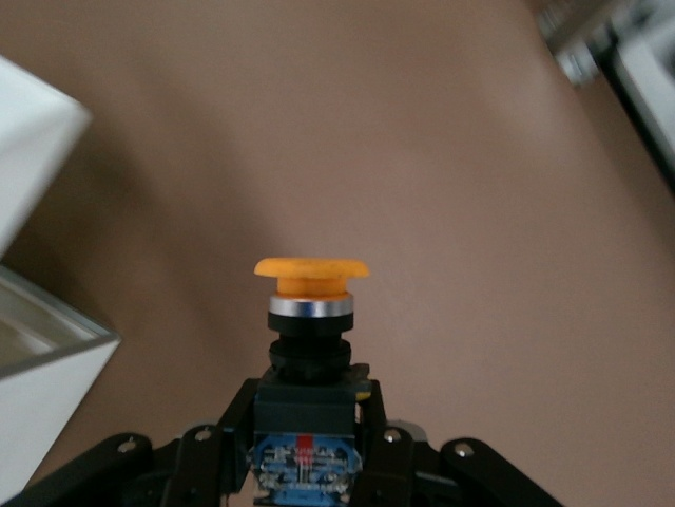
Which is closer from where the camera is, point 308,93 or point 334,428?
point 334,428

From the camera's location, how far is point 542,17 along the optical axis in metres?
0.440

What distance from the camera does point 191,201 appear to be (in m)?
0.435

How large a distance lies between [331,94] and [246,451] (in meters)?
0.388

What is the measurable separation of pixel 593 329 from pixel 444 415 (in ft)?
0.605

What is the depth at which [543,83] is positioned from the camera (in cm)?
44.0

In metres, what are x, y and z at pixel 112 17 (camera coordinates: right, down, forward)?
(-0.247, -0.257, 0.438)

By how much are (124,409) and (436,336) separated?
33.9cm

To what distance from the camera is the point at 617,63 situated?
1.397 ft

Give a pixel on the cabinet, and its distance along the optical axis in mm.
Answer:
(43,317), 398 mm

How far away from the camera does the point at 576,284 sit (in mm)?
435

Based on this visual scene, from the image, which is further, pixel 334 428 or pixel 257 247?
pixel 257 247

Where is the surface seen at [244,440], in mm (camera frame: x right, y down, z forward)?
(-31, 59, 129)

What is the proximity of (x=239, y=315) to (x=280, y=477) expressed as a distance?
0.318m

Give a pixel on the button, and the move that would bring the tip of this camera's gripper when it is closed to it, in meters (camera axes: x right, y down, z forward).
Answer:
[309, 317], offset (0.001, -0.039, -0.028)

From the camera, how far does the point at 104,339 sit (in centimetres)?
39.8

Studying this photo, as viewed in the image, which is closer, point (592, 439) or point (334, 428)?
point (334, 428)

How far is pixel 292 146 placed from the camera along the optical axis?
1.432 ft

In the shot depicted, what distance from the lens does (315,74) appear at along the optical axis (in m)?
0.438
